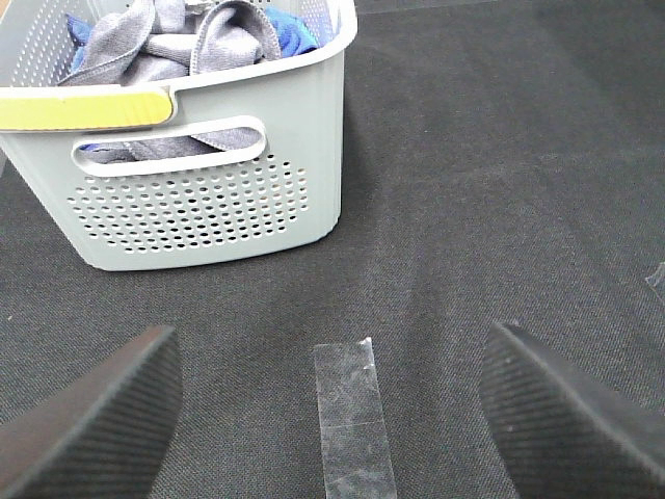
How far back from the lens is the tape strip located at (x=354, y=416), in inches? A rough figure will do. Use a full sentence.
From the viewpoint of this photo, the tape strip located at (x=354, y=416) is 14 inches away.
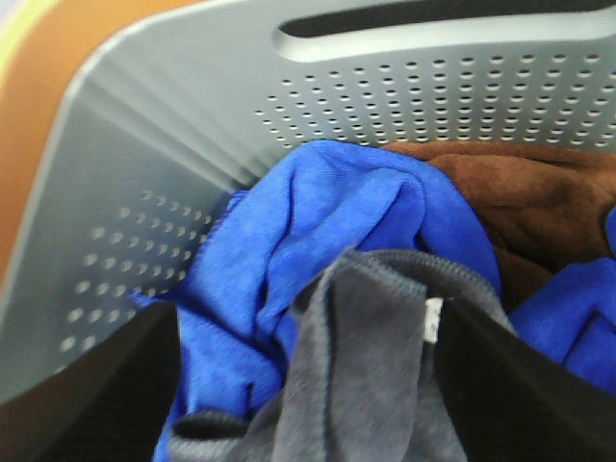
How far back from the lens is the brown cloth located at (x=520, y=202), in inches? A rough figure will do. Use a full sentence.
From the viewpoint of this photo, the brown cloth located at (x=520, y=202) is 9 inches away.
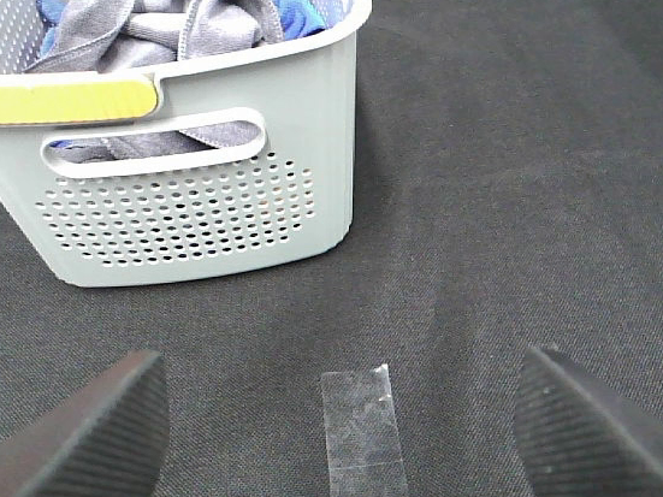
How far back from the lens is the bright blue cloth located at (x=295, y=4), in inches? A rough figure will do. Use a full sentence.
From the viewpoint of this photo, the bright blue cloth located at (x=295, y=4) is 22 inches away.
